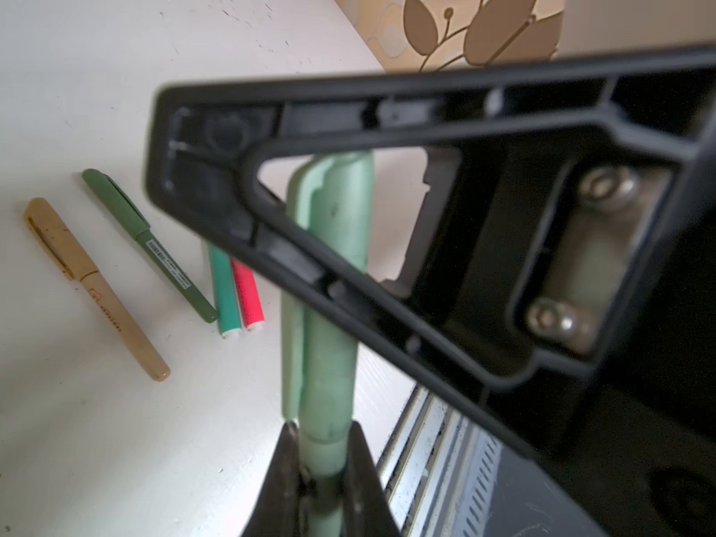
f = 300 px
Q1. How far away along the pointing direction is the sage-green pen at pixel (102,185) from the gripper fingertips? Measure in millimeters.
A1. 158

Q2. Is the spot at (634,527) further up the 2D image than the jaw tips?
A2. No.

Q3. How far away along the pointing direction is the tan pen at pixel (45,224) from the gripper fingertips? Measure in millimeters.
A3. 119

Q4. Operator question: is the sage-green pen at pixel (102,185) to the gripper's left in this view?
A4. Yes.

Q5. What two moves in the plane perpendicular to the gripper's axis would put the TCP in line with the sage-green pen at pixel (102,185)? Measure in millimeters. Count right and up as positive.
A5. [-159, 39]

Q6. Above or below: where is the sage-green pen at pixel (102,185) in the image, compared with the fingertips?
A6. Above.

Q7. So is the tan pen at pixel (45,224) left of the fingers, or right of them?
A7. left

